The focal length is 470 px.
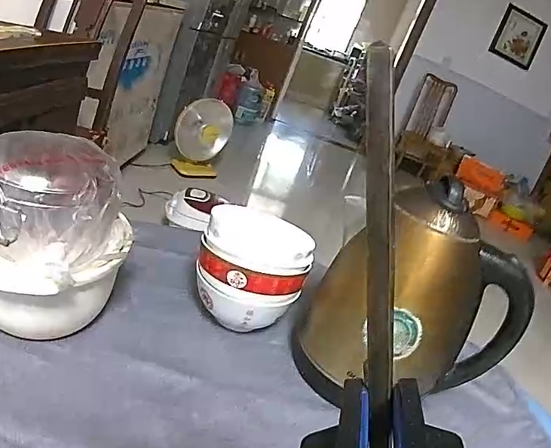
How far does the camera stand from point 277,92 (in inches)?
168.62

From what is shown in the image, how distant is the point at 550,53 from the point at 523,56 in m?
0.32

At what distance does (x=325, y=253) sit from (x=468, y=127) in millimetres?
2926

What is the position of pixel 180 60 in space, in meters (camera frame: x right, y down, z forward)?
(-0.593, -0.966, 2.611)

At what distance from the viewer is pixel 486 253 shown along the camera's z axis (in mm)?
403

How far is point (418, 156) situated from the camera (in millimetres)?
4291

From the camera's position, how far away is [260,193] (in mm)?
2685

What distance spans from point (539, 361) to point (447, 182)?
1924mm

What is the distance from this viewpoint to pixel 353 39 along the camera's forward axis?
4.43 metres

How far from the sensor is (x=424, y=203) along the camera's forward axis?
1.294ft

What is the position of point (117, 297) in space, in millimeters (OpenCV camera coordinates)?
(-174, 75, 481)

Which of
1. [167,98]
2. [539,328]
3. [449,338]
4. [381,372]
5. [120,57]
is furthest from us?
[167,98]

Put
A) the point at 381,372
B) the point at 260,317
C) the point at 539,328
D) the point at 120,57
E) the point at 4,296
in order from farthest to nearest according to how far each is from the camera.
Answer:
the point at 539,328 → the point at 120,57 → the point at 260,317 → the point at 4,296 → the point at 381,372

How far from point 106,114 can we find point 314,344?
122.6 centimetres

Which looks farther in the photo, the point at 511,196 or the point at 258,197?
the point at 511,196

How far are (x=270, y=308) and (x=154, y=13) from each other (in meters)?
1.89

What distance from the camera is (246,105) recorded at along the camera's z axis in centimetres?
400.8

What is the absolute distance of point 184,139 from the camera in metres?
2.48

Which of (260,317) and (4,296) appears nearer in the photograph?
(4,296)

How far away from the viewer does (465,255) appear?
1.274 feet

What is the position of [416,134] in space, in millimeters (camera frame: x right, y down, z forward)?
(1336, -887, 4296)

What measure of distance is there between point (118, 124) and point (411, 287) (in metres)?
1.96

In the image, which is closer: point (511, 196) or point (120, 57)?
point (120, 57)
